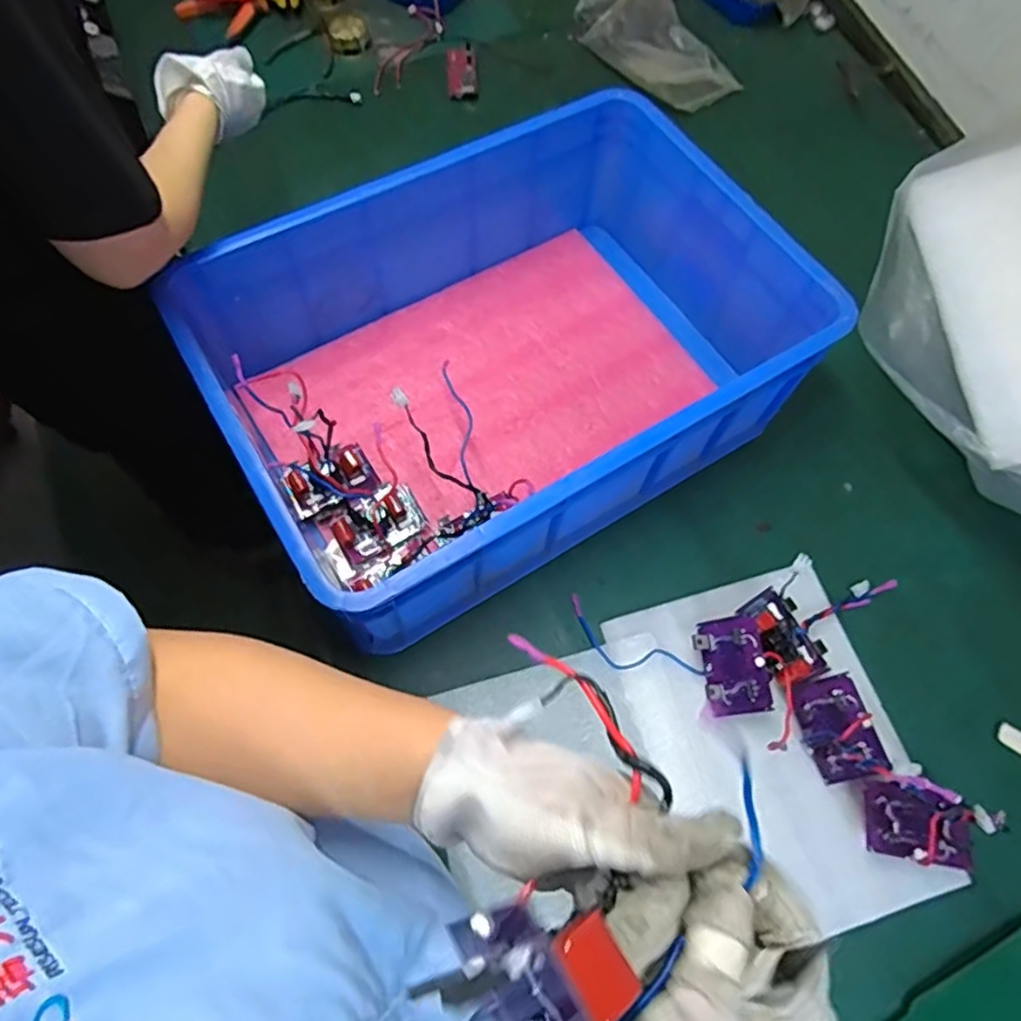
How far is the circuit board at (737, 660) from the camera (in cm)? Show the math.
Endpoints: (722, 618), (745, 714)
Actual size ≈ 10.2 cm
Apparent size = √((745 - 722)² + (714 - 618)²) = 99 px
Focal length ≈ 670 px
Depth = focal length · actual size / apparent size = 670 · 10.2 / 99 = 69.0 cm
